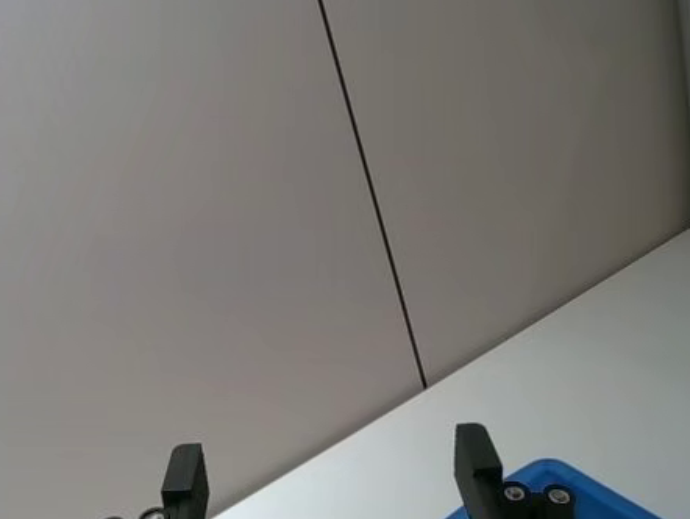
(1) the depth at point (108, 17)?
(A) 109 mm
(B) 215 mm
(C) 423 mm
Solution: (C) 423 mm
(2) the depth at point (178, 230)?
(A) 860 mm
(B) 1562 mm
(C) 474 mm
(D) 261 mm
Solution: (C) 474 mm
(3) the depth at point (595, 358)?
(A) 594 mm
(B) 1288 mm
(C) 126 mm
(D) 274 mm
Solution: (A) 594 mm
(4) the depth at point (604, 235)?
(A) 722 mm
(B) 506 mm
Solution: (A) 722 mm
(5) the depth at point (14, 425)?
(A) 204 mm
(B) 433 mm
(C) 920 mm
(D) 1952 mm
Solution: (B) 433 mm
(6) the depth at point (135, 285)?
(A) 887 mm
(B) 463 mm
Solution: (B) 463 mm
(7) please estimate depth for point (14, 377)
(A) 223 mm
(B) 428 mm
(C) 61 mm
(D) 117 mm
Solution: (B) 428 mm
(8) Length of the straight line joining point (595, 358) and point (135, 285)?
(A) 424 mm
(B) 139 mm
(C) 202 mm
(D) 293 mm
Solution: (A) 424 mm
